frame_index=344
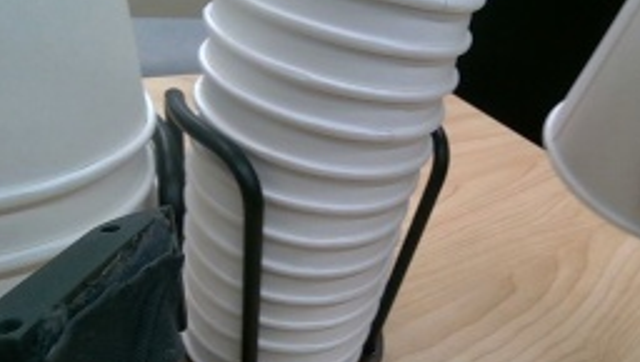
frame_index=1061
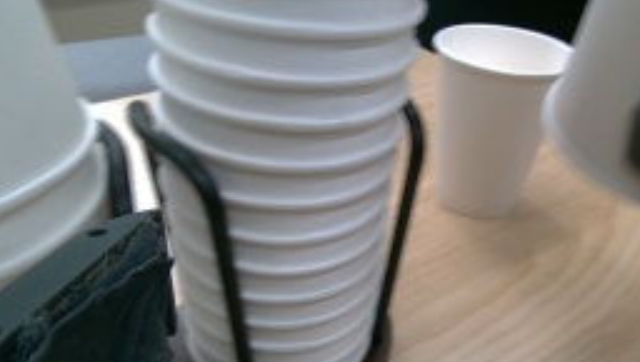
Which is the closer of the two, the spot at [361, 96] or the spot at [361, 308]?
spot at [361, 96]

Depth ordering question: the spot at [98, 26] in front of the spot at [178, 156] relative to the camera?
no

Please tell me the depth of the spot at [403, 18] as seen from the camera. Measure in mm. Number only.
161

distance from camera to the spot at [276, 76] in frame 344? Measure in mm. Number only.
161

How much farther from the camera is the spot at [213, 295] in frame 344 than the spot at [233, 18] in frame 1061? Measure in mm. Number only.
65

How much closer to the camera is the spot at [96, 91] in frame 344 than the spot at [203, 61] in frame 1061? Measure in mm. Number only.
26

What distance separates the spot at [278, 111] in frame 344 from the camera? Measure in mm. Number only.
164

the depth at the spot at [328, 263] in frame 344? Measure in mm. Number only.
193

